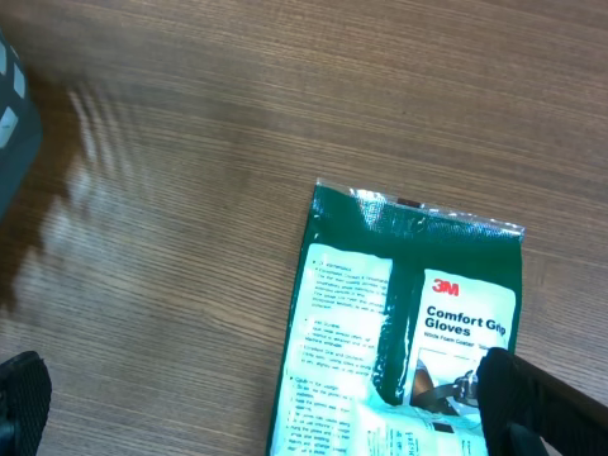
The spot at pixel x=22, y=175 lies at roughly 9.9 inches from the camera.
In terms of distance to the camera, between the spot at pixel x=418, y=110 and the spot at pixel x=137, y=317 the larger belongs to the spot at pixel x=418, y=110.
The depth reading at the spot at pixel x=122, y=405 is 9.1 inches.
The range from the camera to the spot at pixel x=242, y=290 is 10.0 inches.
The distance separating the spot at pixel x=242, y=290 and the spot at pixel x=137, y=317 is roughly 2.6 inches.
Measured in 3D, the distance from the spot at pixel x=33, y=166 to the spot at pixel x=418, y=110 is 10.5 inches.
